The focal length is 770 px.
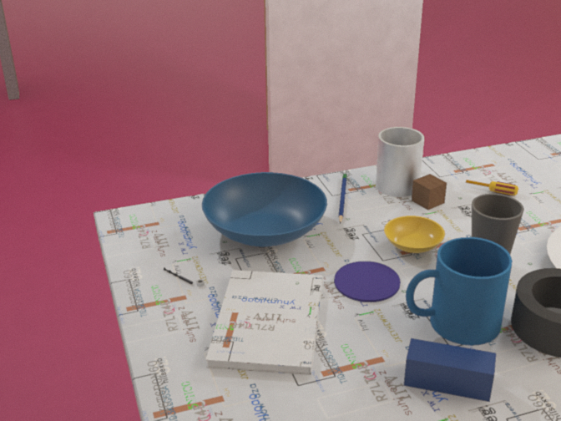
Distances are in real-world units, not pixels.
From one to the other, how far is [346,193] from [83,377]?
3.474 ft

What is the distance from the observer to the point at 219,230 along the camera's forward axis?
104.1 cm

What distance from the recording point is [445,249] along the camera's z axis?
2.972 ft

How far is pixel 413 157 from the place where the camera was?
1159 mm

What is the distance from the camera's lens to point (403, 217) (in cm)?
109.7

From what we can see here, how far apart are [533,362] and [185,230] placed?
0.513 metres

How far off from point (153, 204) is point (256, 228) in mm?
179

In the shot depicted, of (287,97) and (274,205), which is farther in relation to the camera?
(287,97)

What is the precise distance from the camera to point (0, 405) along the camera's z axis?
1.872 metres

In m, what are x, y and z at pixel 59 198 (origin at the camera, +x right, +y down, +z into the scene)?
(-0.780, -0.043, 2.733)

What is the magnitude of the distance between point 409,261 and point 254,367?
11.55 inches

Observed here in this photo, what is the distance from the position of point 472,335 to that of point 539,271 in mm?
130

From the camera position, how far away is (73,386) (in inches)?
75.76

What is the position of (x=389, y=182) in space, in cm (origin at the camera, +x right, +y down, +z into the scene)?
(16.8, -4.3, 118.3)

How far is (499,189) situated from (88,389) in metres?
1.192

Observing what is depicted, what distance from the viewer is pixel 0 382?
6.360 ft

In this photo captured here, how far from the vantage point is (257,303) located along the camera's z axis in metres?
0.945

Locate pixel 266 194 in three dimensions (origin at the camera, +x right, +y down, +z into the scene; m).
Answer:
(-0.021, -0.025, 1.163)

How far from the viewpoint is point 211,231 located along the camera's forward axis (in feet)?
3.643
